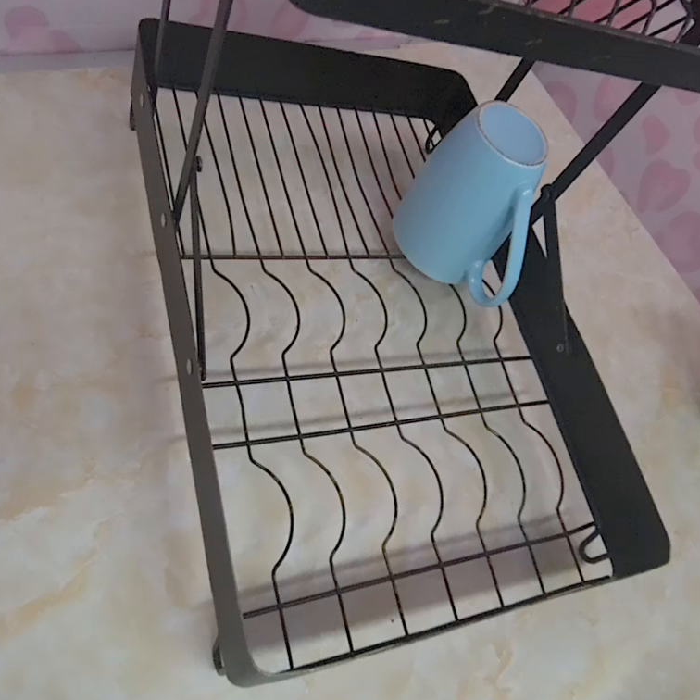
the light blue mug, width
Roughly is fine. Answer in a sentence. In reality, the light blue mug is 84 millimeters wide.
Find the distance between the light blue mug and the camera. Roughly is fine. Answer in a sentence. Seen from the camera, the light blue mug lies at a depth of 425 millimeters.
